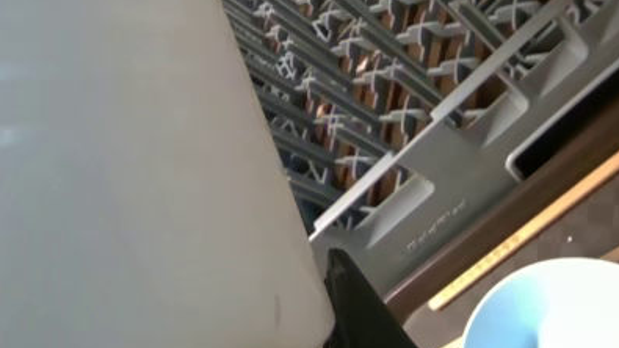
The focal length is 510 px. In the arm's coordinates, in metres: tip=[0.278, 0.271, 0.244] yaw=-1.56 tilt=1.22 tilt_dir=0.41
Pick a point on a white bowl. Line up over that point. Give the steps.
White bowl: pixel (582, 328)
Spot straight below the gripper: (268, 295)
Offset right in the image: about -0.019 m (measured parallel to the ground, though from here the point appears right of the landing spot)
Offset up in the image: about 0.032 m (measured parallel to the ground, though from here the point appears below the landing spot)
Image right, in the arm's axes = (cos(yaw), sin(yaw)) = (cos(-1.56), sin(-1.56)) = (0.011, -1.000)
Image up, in the arm's axes = (-sin(yaw), cos(yaw)) = (1.000, 0.011)
Move = offset right * image right + offset up * image up = -0.019 * (0.011, -1.000) + 0.032 * (1.000, 0.011) = (0.032, 0.019) m
Goal = tip + move = (0.278, 0.271) + (0.032, 0.019) = (0.310, 0.290) m
Length of the move = sqrt(0.032^2 + 0.019^2) = 0.037 m
Already lined up (within 0.02 m)? 0.037 >= 0.02, so no
